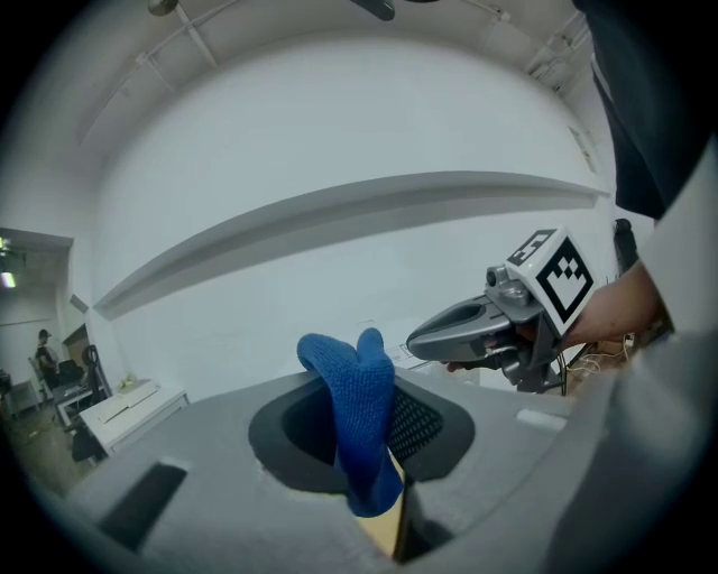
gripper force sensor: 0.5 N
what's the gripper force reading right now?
0.5 N
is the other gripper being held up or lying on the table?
held up by someone's hand
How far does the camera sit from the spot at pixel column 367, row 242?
approx. 68.8 cm
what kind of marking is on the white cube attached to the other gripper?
black and white square tag pattern
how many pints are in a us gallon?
8 pints
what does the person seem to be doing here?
handling a blue cloth item with grippers
